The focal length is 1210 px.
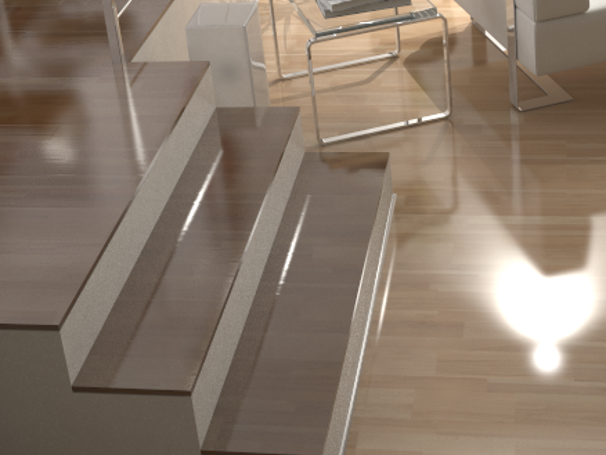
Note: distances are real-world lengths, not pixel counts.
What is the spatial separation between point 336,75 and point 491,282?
4.46 feet

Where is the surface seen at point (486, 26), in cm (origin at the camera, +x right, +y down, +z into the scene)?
(62, -67, 407)

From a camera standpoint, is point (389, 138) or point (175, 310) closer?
point (175, 310)

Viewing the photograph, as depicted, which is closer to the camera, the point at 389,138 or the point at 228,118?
the point at 228,118

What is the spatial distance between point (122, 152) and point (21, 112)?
419 mm

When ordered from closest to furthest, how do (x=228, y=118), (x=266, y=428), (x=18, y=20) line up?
(x=266, y=428)
(x=228, y=118)
(x=18, y=20)

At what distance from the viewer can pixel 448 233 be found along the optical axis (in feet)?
11.2

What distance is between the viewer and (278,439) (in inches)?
102

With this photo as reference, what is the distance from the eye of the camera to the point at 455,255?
10.9 feet

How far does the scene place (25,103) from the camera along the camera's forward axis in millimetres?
3356

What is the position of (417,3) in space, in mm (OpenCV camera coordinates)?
(364, -706, 3803)

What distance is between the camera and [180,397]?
2.53 meters

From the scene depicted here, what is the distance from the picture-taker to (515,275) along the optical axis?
10.6 ft

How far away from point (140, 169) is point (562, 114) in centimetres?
157

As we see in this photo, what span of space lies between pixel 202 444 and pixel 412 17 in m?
1.67

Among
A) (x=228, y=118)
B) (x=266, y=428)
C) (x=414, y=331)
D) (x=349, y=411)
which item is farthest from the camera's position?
(x=228, y=118)

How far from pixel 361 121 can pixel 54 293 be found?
1.68 meters

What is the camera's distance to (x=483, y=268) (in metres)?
3.27

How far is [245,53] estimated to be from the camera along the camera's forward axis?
364 centimetres

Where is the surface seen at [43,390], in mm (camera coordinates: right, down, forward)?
(-527, 322, 2587)

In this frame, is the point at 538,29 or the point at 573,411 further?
the point at 538,29

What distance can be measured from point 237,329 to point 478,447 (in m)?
0.59

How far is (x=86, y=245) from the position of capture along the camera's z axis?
8.92ft
